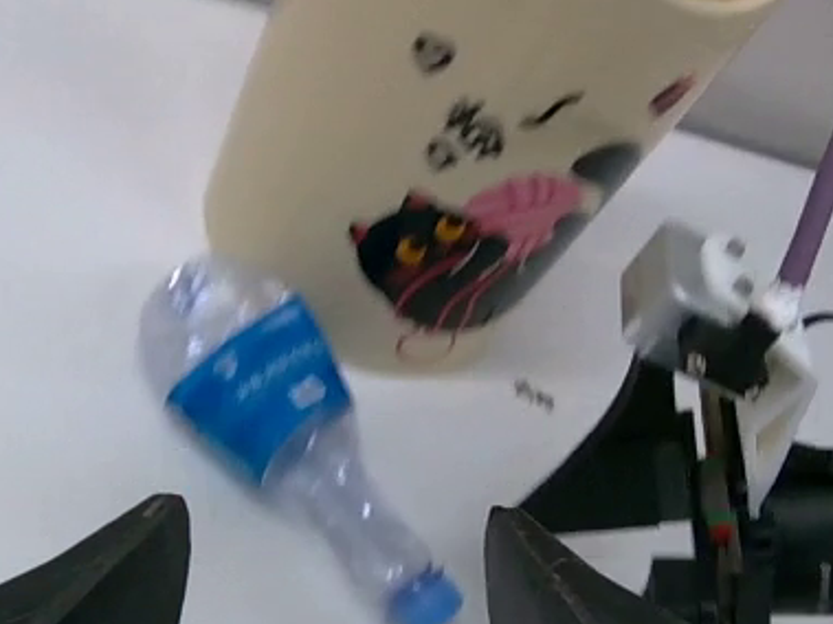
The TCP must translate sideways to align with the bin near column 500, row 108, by 5.7 cm to the right.
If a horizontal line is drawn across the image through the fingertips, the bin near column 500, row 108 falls above it.
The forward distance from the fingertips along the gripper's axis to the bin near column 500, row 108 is 23.1 cm.
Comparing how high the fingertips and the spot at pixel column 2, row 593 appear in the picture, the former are higher.
